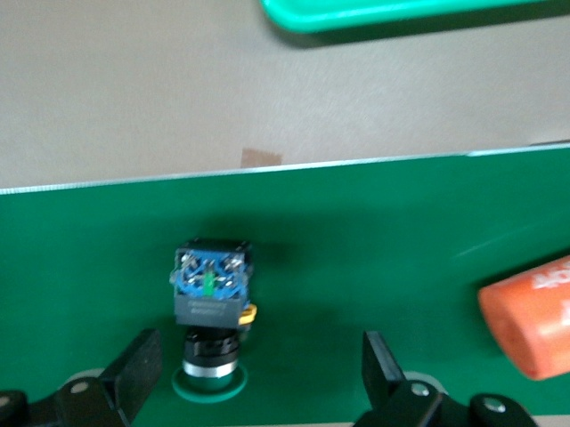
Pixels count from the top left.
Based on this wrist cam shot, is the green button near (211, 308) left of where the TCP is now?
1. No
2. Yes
2.
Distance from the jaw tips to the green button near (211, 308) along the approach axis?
10 millimetres
